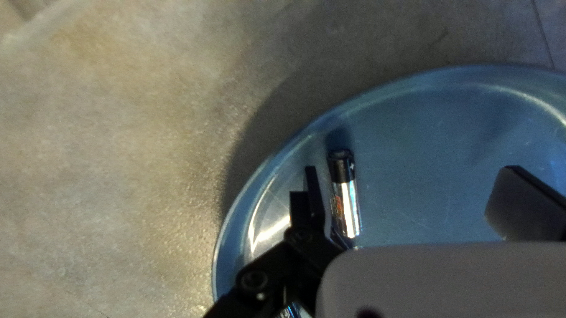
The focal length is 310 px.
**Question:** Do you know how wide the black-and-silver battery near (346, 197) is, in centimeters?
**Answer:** Approximately 1.2 cm

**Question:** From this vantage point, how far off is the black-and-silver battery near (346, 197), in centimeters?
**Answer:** Approximately 16.9 cm

